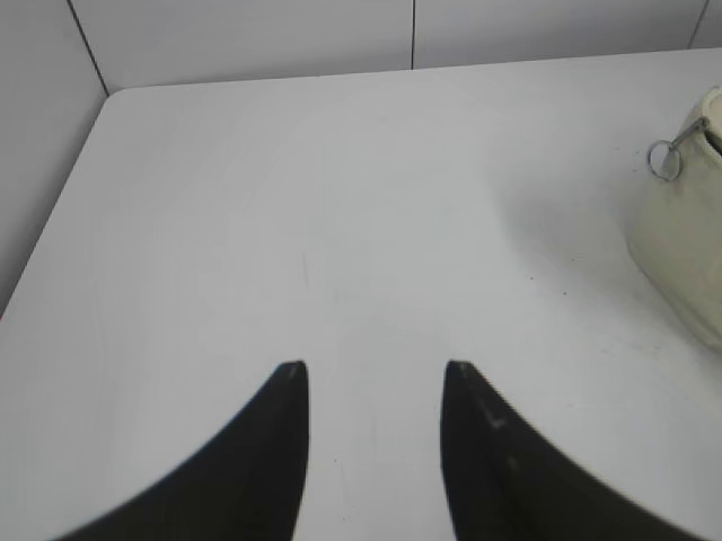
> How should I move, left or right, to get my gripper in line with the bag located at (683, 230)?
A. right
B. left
A.
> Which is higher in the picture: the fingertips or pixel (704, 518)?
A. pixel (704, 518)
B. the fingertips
B.
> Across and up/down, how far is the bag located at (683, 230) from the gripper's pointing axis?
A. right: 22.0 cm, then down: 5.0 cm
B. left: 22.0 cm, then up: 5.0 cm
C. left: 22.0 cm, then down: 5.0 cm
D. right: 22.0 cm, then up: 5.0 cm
A.
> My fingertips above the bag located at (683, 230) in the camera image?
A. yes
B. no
B.
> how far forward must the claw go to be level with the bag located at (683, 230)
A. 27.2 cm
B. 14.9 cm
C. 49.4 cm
A.
